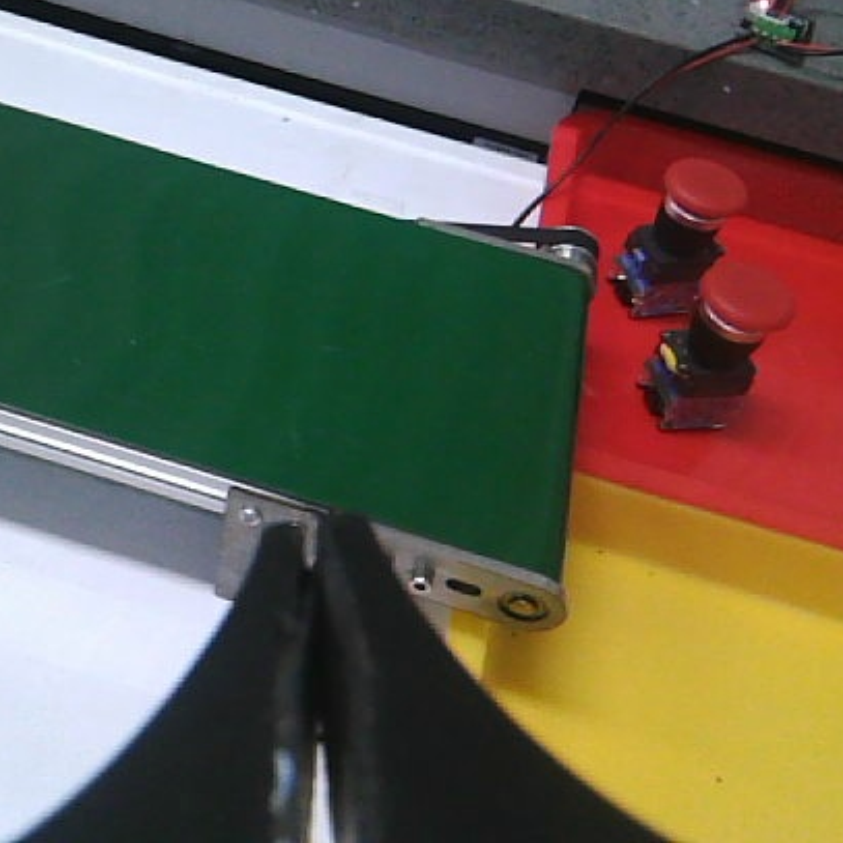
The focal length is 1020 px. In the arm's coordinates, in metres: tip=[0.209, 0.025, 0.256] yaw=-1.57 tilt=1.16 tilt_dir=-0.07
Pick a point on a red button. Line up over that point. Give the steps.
Red button: at (742, 295)
Going straight down, the gripper lands: below the picture
Gap right in the picture ≈ 0.196 m
Gap up in the picture ≈ 0.244 m
Picture right, in the arm's axes = (cos(yaw), sin(yaw)) = (cos(-1.57), sin(-1.57)) = (0.001, -1.000)
Picture up, in the arm's axes = (-sin(yaw), cos(yaw)) = (1.000, 0.001)
Move = gap right × picture right + gap up × picture up = 0.196 × (0.001, -1.000) + 0.244 × (1.000, 0.001) = (0.244, -0.196) m
Goal = tip + move = (0.209, 0.025) + (0.244, -0.196) = (0.453, -0.171) m
Distance to move = √(0.244² + (-0.196)²) = 0.313 m
Lined up before moving (within 0.02 m)? 0.313 ≥ 0.02, so no
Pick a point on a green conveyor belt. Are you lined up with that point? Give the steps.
Green conveyor belt: at (320, 351)
Going straight down, the gripper lands: below the picture
Gap right in the picture ≈ 0.024 m
Gap up in the picture ≈ 0.199 m
Picture right, in the arm's axes = (cos(yaw), sin(yaw)) = (cos(-1.57), sin(-1.57)) = (0.001, -1.000)
Picture up, in the arm's axes = (-sin(yaw), cos(yaw)) = (1.000, 0.001)
Move = gap right × picture right + gap up × picture up = 0.024 × (0.001, -1.000) + 0.199 × (1.000, 0.001) = (0.199, -0.024) m
Goal = tip + move = (0.209, 0.025) + (0.199, -0.024) = (0.408, 0.001) m
Distance to move = √(0.199² + (-0.024)²) = 0.200 m
Lined up (within 0.02 m)? 0.200 ≥ 0.02, so no
